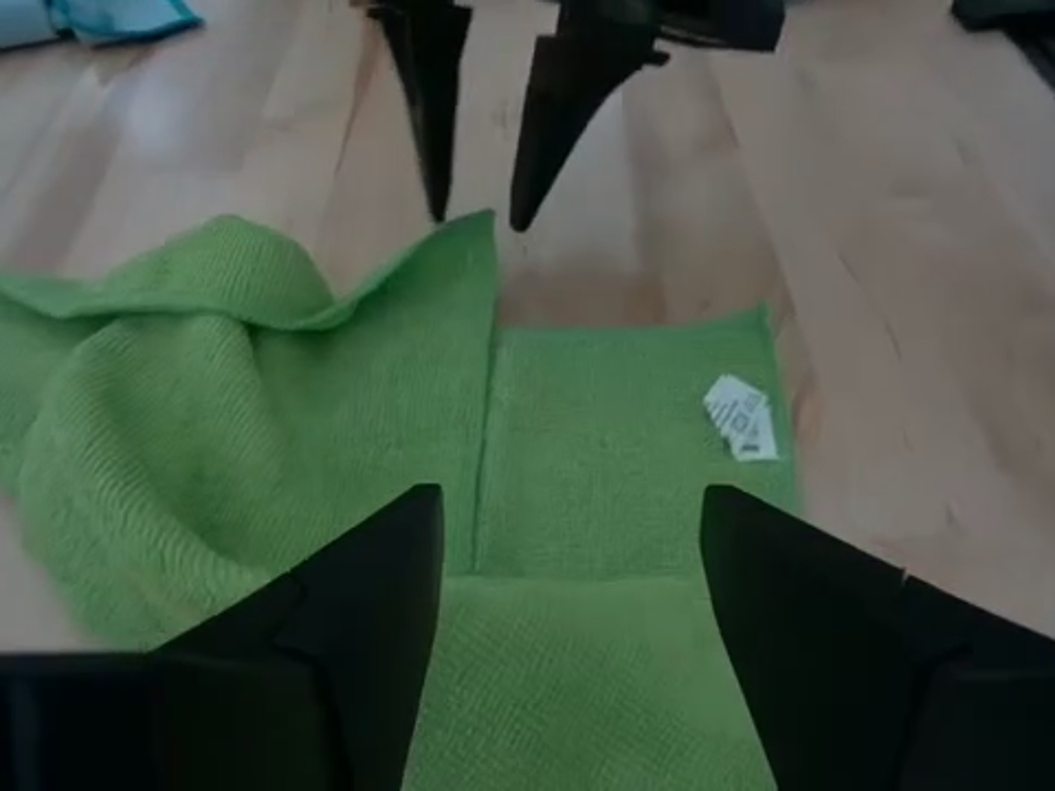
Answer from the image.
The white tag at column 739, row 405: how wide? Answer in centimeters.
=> Roughly 1.9 centimeters
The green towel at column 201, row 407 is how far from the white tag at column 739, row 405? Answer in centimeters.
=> Roughly 17.6 centimeters
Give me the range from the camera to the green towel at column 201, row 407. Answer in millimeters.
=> Roughly 230 millimeters
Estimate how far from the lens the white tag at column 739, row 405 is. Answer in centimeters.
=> Roughly 23.4 centimeters
